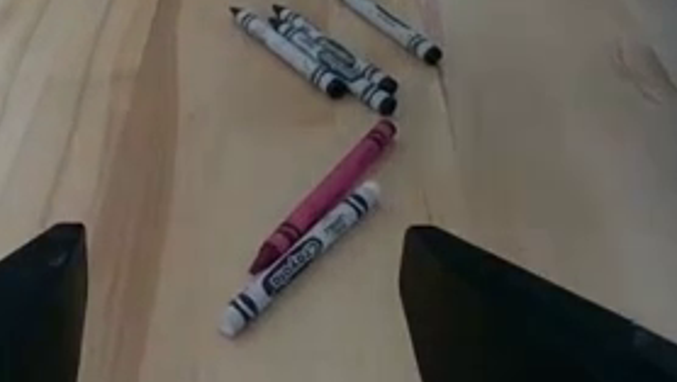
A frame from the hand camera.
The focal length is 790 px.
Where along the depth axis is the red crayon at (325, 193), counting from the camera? 11.8 in
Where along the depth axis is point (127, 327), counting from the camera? 10.3 in
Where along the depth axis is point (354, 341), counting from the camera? 10.2 in
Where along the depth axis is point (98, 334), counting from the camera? 10.2 in
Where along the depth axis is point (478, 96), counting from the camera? 13.8 in
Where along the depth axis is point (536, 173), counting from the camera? 12.4 in
